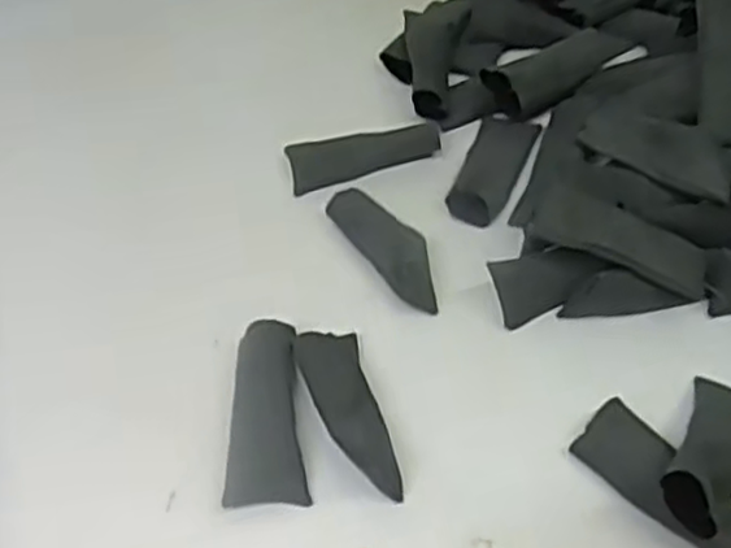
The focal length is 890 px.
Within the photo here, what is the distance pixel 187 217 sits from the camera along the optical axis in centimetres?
75.1

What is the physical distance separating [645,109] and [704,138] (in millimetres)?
54

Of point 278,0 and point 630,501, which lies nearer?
point 630,501

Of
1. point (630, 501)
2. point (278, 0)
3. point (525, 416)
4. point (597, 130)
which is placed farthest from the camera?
point (278, 0)

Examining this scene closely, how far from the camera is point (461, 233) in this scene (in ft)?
1.871

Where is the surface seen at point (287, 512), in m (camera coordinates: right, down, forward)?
(-0.039, 0.120, 0.453)

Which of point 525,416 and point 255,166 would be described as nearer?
point 525,416

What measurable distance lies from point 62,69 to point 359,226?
490mm

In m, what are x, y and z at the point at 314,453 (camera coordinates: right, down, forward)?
(-0.026, 0.094, 0.467)

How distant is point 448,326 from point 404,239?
62 millimetres

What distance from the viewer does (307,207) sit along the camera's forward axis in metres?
0.606

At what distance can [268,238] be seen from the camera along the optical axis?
692mm

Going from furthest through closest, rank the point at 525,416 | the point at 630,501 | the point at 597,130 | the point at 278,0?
the point at 278,0, the point at 597,130, the point at 525,416, the point at 630,501

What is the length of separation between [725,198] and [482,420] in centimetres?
20.7

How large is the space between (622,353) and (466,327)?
9.1 centimetres

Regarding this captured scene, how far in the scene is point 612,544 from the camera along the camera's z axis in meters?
0.430

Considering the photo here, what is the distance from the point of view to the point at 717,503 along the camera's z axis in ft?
1.321

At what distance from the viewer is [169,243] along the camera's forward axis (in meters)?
0.723

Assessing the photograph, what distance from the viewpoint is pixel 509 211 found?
1.912 feet

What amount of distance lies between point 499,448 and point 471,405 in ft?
0.104

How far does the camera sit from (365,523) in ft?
1.468

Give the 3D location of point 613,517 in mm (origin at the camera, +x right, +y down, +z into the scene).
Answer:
(123, 121, 439)

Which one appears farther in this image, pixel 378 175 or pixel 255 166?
pixel 255 166
